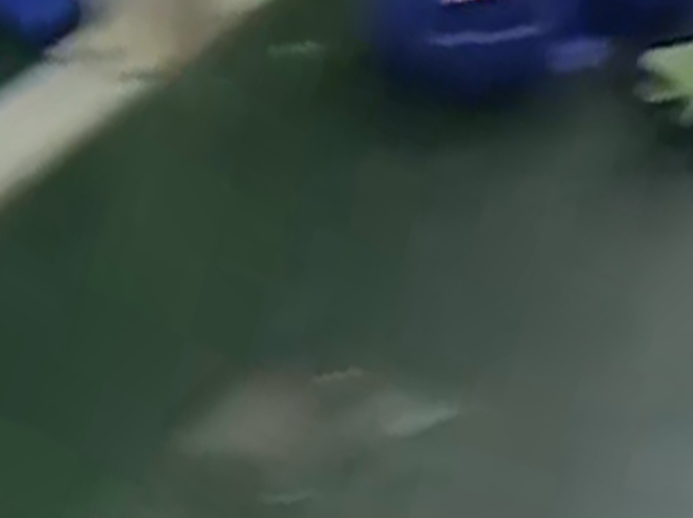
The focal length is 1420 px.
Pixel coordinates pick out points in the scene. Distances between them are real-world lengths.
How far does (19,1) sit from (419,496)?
32.9 centimetres

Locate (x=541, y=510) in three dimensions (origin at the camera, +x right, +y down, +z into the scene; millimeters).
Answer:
(64, 82, 470)

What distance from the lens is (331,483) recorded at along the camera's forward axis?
46.5 centimetres

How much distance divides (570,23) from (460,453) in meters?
0.243

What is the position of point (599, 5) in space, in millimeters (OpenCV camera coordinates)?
(116, -117, 672)

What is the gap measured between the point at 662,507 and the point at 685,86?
0.755 feet

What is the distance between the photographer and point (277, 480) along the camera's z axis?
1.521 ft

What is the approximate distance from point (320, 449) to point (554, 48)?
0.805ft

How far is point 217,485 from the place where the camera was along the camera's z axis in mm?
460

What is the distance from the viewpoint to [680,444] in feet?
1.636

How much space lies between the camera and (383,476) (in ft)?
1.552

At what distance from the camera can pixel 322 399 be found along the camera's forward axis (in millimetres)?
489

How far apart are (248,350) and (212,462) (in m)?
0.115

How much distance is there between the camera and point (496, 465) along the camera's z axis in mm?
477

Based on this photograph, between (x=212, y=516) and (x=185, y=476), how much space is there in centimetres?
1.9

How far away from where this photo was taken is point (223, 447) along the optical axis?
47.2 centimetres

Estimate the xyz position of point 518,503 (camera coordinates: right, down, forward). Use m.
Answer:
(0.056, 0.080, 0.468)

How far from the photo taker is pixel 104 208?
55.8cm
